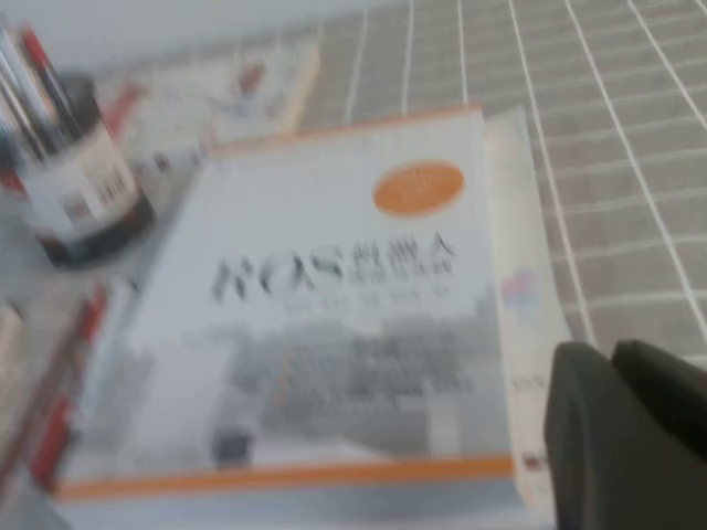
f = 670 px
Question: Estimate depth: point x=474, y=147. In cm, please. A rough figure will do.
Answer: Maybe 39 centimetres.

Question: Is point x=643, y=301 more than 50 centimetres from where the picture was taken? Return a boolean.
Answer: false

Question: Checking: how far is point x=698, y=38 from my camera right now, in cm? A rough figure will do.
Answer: Roughly 52 centimetres.

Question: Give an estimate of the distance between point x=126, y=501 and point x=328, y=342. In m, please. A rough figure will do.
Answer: They're about 0.10 metres apart.

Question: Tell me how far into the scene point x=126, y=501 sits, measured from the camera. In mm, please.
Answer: 264 millimetres from the camera.

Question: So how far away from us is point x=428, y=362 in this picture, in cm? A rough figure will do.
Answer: The camera is 27 centimetres from point x=428, y=362.

